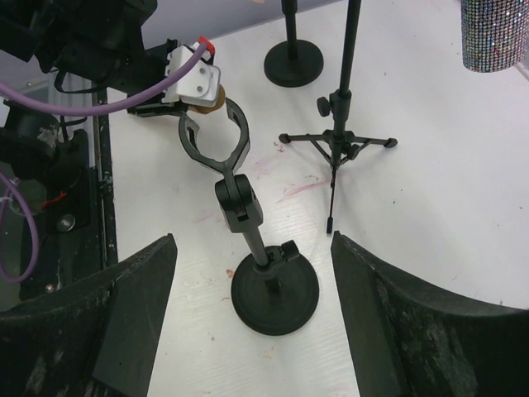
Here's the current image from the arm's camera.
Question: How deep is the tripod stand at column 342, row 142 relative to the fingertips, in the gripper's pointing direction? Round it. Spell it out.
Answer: twenty-four centimetres

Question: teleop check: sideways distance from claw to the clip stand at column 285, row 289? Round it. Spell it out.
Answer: right: three centimetres

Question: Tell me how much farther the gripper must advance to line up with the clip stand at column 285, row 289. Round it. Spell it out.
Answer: ten centimetres

